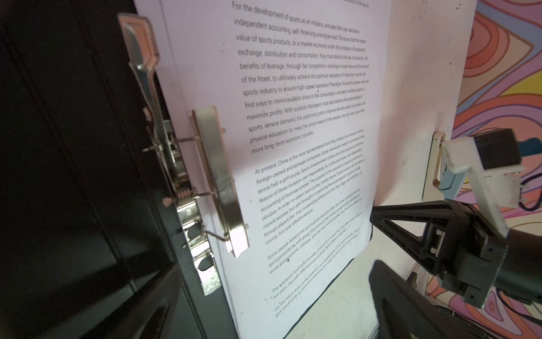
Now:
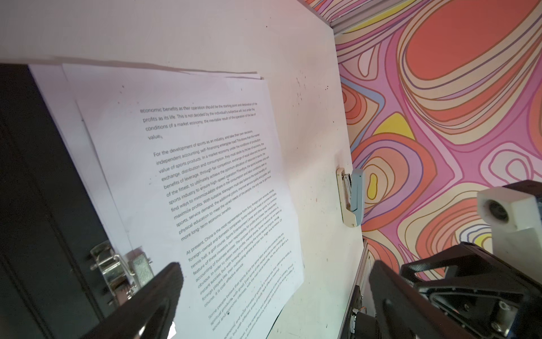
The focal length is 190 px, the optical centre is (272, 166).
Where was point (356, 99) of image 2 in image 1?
[491, 37]
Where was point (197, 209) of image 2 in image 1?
[275, 118]
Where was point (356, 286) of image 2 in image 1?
[413, 272]
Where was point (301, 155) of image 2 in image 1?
[403, 95]
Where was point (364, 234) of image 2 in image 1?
hidden
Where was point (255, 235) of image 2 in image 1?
[332, 180]
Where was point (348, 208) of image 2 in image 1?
[435, 185]
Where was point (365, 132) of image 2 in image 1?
[488, 90]
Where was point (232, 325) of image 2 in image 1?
[289, 273]
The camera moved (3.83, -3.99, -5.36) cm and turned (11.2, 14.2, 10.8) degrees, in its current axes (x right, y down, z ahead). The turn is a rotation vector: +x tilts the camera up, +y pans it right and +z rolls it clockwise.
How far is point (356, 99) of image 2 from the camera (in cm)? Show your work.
Match in image 1: (491, 37)
Lens distortion: small, but non-square pixels can throw off triangulation
Depth by eye ~ 65.2 cm
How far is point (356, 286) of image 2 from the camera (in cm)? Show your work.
Match in image 1: (413, 272)
Lens distortion: small, but non-square pixels can throw off triangulation
Depth by eye ~ 58.5 cm
